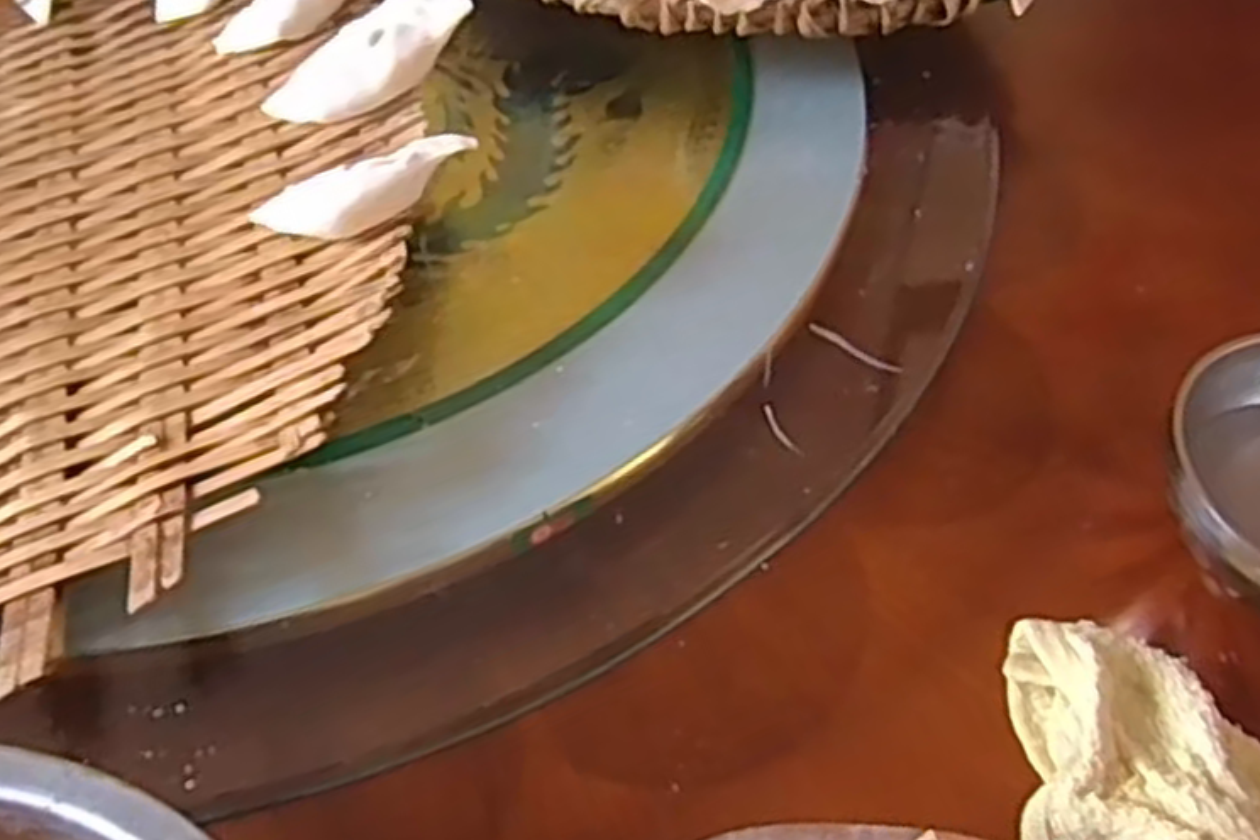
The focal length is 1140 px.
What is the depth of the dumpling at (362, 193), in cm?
37.6
